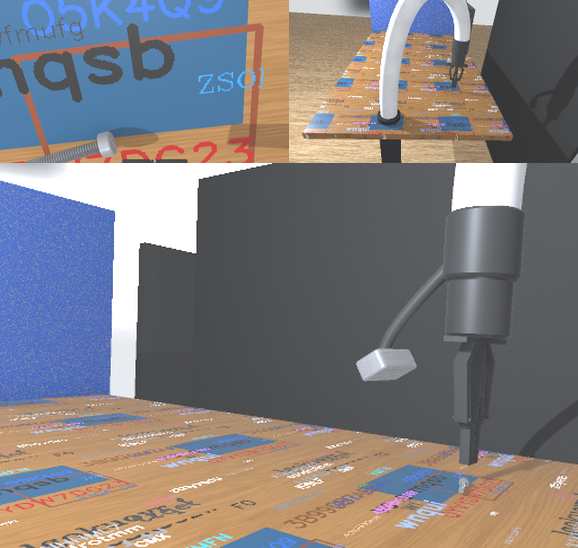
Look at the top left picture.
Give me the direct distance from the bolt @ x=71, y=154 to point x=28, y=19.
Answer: 5.4 centimetres
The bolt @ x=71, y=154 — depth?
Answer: 13.1 centimetres
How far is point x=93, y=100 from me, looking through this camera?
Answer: 12.6 centimetres
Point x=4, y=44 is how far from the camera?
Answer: 11.1 centimetres
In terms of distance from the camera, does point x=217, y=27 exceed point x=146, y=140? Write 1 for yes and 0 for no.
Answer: 0
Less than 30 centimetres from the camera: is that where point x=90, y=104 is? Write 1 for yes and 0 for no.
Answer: 1
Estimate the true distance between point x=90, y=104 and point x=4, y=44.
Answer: 3.7 centimetres
